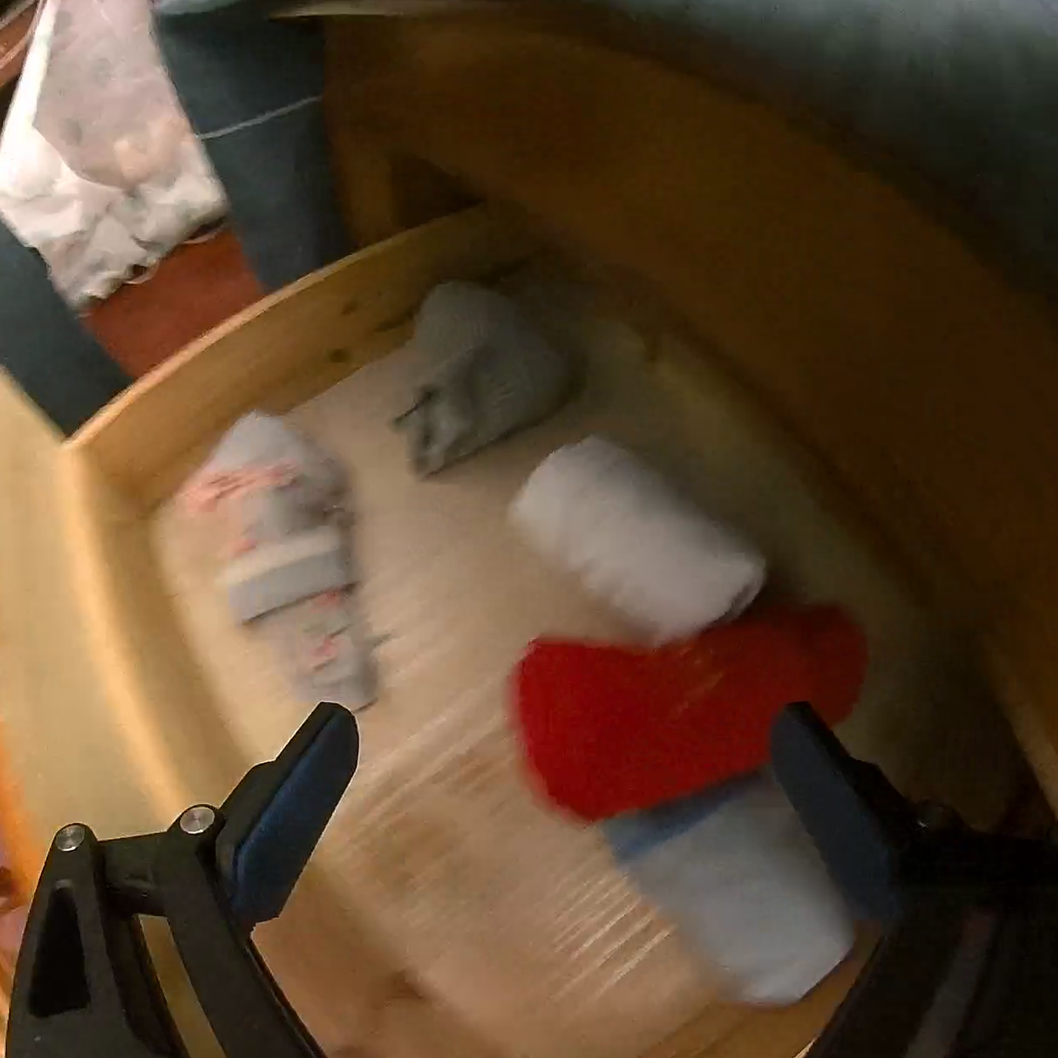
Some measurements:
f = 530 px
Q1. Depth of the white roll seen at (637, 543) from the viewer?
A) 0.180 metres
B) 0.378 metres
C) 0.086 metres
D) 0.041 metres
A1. A) 0.180 metres

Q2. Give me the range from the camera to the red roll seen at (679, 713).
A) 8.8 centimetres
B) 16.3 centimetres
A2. B) 16.3 centimetres

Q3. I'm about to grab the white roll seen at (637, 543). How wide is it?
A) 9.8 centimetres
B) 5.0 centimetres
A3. B) 5.0 centimetres

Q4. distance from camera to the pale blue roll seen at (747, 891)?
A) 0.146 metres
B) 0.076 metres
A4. A) 0.146 metres

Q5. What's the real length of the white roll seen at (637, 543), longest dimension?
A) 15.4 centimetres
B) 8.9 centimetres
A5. B) 8.9 centimetres

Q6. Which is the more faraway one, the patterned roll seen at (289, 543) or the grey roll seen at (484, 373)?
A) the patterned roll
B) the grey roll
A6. B) the grey roll

